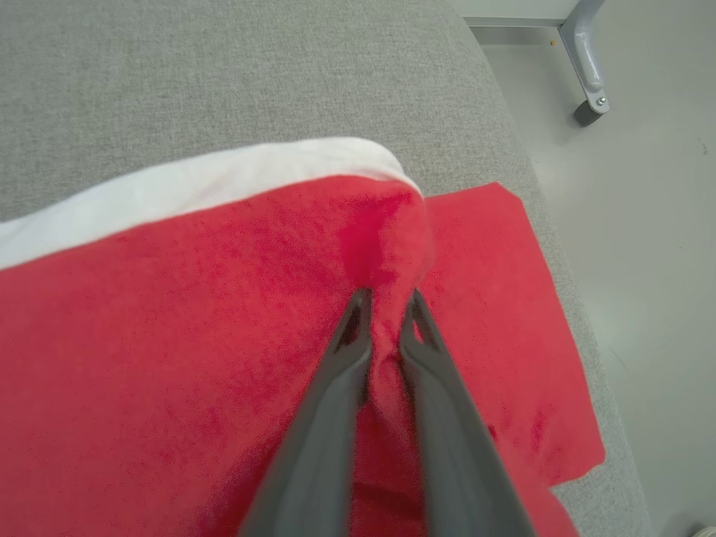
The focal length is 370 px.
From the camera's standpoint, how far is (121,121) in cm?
17.7

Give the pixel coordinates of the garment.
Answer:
(118, 336)

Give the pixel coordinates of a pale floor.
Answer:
(714, 261)

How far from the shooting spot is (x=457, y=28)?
0.251m

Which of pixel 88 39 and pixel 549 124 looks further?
pixel 549 124

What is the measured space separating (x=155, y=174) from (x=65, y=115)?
56 mm

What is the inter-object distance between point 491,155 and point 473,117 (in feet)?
0.097

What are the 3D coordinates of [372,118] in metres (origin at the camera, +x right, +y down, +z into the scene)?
(0.009, -0.086, 0.212)

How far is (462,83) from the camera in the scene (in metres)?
0.237

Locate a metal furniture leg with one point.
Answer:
(588, 68)

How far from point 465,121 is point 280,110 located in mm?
112

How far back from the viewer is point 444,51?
247 mm

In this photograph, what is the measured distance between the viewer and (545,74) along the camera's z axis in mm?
646

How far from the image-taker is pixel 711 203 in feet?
2.073

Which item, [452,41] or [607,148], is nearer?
[452,41]

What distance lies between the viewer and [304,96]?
8.10 inches

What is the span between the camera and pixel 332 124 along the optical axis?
20.4 cm

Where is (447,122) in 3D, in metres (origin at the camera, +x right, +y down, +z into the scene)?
(0.055, -0.089, 0.222)

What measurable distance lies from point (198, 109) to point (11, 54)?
0.093m

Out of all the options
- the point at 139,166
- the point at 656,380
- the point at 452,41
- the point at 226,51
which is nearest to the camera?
the point at 139,166
